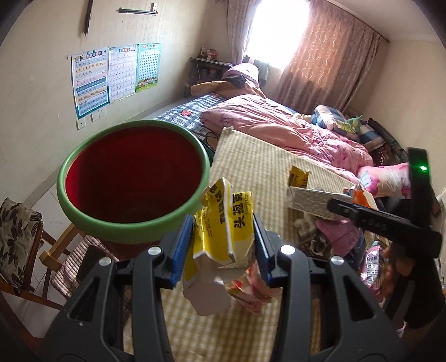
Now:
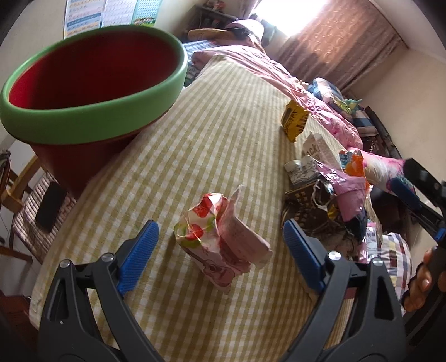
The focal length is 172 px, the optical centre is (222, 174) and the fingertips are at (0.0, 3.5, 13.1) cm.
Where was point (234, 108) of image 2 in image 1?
[249, 186]
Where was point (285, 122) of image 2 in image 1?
[291, 184]
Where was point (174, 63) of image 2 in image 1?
[199, 169]
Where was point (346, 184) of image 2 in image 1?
[338, 232]
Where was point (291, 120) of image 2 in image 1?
[295, 183]
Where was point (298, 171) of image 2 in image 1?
[303, 228]
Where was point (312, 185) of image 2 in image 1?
[310, 240]
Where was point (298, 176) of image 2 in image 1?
[303, 231]
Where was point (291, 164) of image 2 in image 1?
[297, 222]
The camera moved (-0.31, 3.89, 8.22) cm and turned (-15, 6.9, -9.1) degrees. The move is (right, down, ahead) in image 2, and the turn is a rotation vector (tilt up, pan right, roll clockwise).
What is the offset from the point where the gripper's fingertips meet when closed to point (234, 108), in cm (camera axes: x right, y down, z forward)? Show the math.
In image 1: (249, 186)
Lens distortion: too large to triangulate
Depth by eye ≈ 23.9 cm
Right of the camera ≈ 1.9 cm
Down from the camera ≈ -9.8 cm
Offset = (right, down, depth) - fingertips = (1.9, -9.8, 23.9) - (0.0, 3.5, 13.1) = (1.9, -13.3, 10.8) cm
Would closing now pinch that exact spot? no
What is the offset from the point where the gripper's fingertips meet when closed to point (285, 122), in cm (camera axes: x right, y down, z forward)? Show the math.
In image 1: (291, 184)
Lens distortion: too large to triangulate
Depth by eye ≈ 26.1 cm
Right of the camera ≈ 10.5 cm
Down from the camera ≈ -8.7 cm
Offset = (right, down, depth) - fingertips = (10.5, -8.7, 26.1) - (0.0, 3.5, 13.1) = (10.5, -12.2, 13.0) cm
Would closing now pinch that exact spot? no
